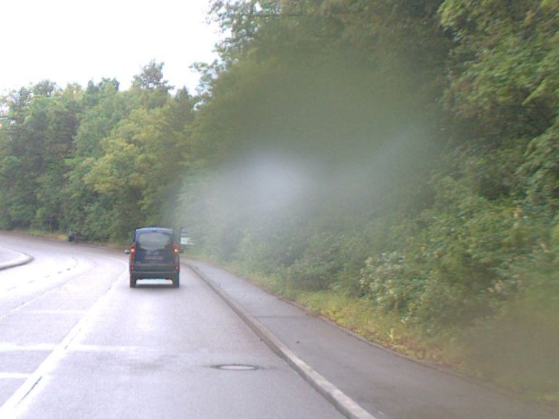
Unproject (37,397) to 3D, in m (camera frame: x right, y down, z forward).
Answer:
(-2.42, 1.80, 12.22)

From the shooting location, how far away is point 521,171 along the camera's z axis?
57.4 feet

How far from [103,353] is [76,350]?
74cm

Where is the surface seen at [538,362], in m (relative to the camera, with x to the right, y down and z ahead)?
(3.06, 1.73, 14.87)

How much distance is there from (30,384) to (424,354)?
17.7 ft

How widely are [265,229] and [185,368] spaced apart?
115 ft

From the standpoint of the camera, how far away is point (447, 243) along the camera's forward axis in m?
19.1

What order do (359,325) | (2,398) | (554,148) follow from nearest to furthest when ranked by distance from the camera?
(2,398) → (554,148) → (359,325)

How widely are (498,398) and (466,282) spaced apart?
5.82 metres

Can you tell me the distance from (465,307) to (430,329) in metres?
0.95

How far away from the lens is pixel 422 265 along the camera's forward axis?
66.3ft

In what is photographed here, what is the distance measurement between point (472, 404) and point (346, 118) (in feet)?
67.1

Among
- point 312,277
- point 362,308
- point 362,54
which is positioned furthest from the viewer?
point 312,277

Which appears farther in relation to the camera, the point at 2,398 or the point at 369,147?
the point at 369,147

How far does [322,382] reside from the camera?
13243mm

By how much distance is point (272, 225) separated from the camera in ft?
144

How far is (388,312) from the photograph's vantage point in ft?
65.4

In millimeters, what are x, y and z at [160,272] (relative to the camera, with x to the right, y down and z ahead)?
(-3716, 1881, 38590)

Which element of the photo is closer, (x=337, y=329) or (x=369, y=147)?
(x=337, y=329)

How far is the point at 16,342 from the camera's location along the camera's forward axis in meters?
18.8

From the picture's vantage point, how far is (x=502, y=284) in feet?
49.0

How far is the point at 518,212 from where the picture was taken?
725 inches

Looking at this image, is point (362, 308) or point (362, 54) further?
point (362, 54)
